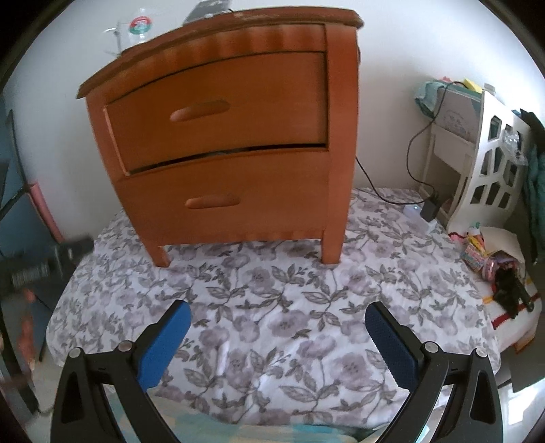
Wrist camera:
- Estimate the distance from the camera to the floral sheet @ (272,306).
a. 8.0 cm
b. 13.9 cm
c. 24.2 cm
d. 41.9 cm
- d
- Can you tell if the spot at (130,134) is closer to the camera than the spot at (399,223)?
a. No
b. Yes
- b
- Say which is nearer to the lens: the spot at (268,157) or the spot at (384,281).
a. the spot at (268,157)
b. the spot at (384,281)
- a
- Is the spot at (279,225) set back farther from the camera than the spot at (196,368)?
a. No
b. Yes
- b
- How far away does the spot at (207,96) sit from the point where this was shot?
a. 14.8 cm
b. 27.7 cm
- b
